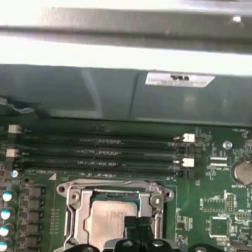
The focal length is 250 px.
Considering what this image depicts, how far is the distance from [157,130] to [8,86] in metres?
0.127

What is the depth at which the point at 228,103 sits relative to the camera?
0.155m

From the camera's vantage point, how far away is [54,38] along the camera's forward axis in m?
0.075

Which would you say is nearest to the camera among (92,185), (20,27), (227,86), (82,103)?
(20,27)

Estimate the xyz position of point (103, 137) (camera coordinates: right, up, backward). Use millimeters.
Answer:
(-20, -11, -219)

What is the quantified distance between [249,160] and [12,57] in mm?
204

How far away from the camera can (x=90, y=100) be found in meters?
0.168

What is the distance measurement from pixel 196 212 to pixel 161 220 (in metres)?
0.032

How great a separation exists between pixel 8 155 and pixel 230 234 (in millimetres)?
202

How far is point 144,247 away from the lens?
0.115 meters

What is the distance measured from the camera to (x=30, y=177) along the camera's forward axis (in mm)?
214

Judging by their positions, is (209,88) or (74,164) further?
(74,164)

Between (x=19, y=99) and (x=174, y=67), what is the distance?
137mm

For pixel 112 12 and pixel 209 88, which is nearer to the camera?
pixel 112 12

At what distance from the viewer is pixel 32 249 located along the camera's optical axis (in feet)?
0.657

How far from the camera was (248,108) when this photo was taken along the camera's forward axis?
0.166 m

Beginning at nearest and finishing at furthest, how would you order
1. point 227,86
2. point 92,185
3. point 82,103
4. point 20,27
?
point 20,27 → point 227,86 → point 82,103 → point 92,185

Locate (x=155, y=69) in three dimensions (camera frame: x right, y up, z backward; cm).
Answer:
(0.9, 1.7, -7.6)

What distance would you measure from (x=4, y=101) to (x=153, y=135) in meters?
0.124

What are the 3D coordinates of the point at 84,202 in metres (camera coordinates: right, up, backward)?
(-0.035, -0.065, -0.205)

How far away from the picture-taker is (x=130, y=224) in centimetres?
14.0

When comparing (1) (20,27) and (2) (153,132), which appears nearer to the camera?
(1) (20,27)

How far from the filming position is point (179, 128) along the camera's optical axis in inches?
8.76
